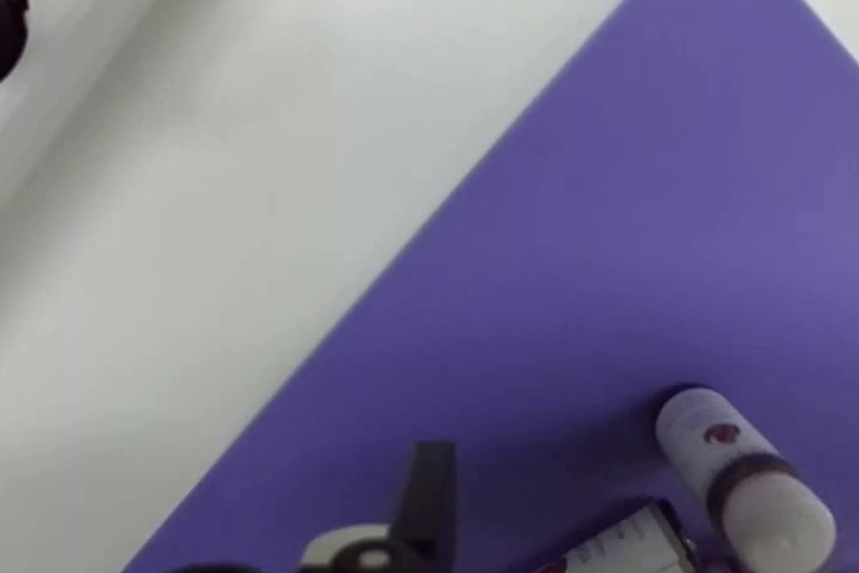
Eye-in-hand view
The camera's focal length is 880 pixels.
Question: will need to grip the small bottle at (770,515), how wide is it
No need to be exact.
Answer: 2 centimetres.

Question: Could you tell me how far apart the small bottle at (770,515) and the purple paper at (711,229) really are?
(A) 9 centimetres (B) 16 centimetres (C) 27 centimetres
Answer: A

